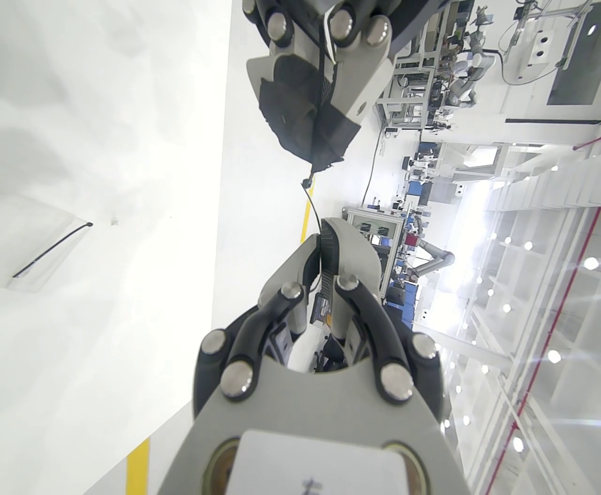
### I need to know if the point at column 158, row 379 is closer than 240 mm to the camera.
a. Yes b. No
b.

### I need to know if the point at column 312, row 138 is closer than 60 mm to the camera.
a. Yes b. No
b.

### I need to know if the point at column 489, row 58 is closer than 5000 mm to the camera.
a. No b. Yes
b.

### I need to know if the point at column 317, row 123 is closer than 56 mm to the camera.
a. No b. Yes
a.

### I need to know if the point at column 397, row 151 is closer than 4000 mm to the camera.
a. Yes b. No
b.

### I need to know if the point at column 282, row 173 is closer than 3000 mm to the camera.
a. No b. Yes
b.

